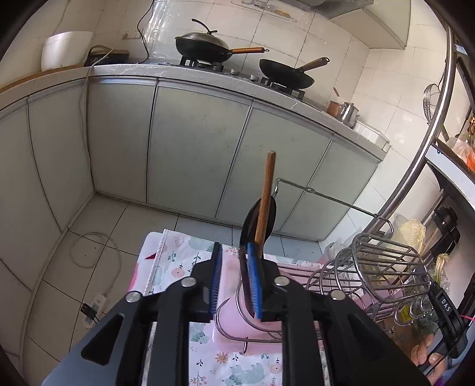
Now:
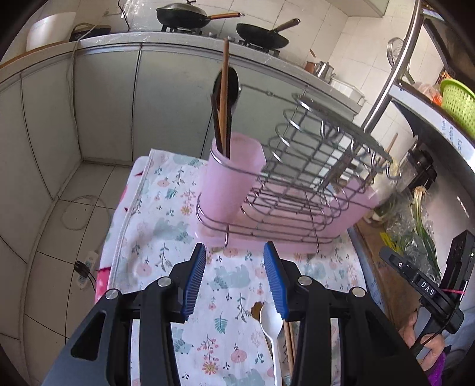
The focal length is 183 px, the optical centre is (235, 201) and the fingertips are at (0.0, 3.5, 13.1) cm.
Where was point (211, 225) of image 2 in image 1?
[229, 337]
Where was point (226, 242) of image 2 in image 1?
[244, 350]
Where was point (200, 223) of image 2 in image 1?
[218, 332]
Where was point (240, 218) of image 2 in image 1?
[260, 334]
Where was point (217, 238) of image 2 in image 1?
[235, 344]
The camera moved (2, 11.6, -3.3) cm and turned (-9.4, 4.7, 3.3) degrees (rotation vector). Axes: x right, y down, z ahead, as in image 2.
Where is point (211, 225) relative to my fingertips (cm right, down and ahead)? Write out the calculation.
In image 1: (229, 337)
Lens distortion: too large to triangulate
Depth by eye ≈ 26.2 cm
Right of the camera = (x - centre x) * depth / focal length = (211 - 235) * 26.2 / 183 = -3.4 cm
Down from the camera = (y - centre y) * depth / focal length = (225 - 201) * 26.2 / 183 = 3.4 cm
Offset = (right, down, depth) - fingertips = (-3.4, 3.4, 26.2) - (0.0, 3.5, 13.1) = (-3.4, -0.1, 13.1) cm
Would closing now pinch that exact spot? no
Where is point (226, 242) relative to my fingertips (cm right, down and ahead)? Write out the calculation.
In image 1: (244, 350)
Lens distortion: too large to triangulate
Depth by eye ≈ 26.1 cm
Right of the camera = (x - centre x) * depth / focal length = (226 - 235) * 26.1 / 183 = -1.3 cm
Down from the camera = (y - centre y) * depth / focal length = (242 - 201) * 26.1 / 183 = 5.8 cm
Offset = (right, down, depth) - fingertips = (-1.3, 5.8, 26.1) - (0.0, 3.5, 13.1) = (-1.3, 2.3, 13.0) cm
Would closing now pinch that exact spot? no
